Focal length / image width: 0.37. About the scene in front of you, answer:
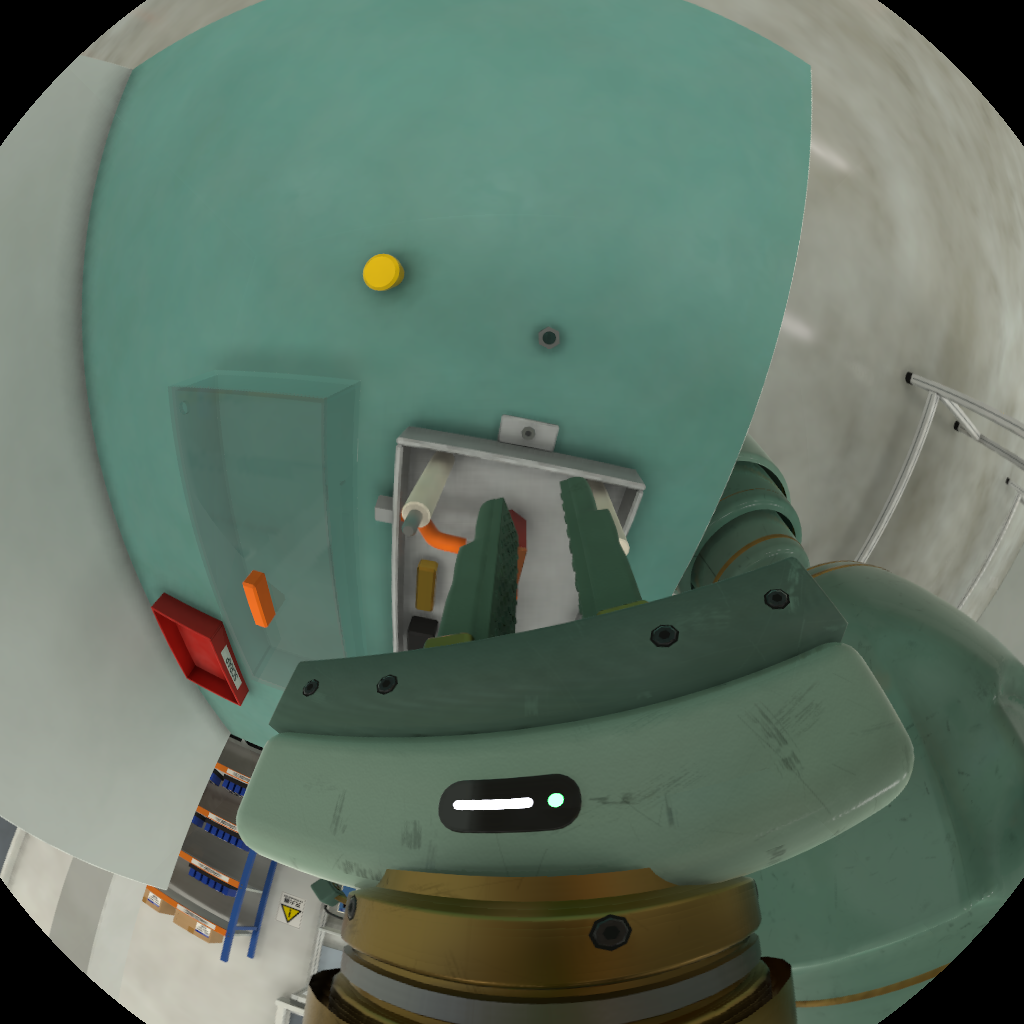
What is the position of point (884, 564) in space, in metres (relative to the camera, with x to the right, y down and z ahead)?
(1.976, 0.279, 1.305)

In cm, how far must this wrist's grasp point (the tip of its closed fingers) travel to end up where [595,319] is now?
14.7

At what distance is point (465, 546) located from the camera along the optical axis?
0.124 metres

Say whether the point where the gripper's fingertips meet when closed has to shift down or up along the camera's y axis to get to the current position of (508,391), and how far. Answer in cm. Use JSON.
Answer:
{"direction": "up", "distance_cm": 8.0}

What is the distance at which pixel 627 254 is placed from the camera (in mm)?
196

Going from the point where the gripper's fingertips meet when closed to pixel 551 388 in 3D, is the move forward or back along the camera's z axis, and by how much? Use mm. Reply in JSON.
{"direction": "forward", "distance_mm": 91}

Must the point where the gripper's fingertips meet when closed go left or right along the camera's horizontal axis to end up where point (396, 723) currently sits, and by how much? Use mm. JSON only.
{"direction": "left", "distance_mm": 30}

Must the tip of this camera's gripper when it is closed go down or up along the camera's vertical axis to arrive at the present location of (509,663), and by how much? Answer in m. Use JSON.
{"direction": "down", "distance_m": 0.027}

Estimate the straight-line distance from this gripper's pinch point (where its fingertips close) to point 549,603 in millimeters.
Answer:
198

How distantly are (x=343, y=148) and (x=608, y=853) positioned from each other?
337 millimetres

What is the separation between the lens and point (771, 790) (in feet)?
0.091

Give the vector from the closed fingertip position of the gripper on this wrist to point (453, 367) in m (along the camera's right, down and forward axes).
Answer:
(-0.049, -0.095, 0.086)

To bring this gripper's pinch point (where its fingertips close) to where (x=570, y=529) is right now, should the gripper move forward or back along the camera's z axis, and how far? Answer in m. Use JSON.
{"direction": "back", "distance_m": 0.038}

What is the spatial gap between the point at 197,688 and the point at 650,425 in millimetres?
864

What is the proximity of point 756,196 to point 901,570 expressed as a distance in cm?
243.1

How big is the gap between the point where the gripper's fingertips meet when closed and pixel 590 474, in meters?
0.103

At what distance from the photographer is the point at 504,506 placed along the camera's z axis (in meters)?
0.145

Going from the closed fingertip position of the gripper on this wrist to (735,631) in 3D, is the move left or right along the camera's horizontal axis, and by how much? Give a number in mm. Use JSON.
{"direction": "right", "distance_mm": 24}

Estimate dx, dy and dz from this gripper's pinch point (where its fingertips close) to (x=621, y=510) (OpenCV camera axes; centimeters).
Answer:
(7.1, 0.0, 12.3)

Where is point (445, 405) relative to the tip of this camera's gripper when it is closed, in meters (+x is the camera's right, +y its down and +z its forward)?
(-0.056, -0.072, 0.099)
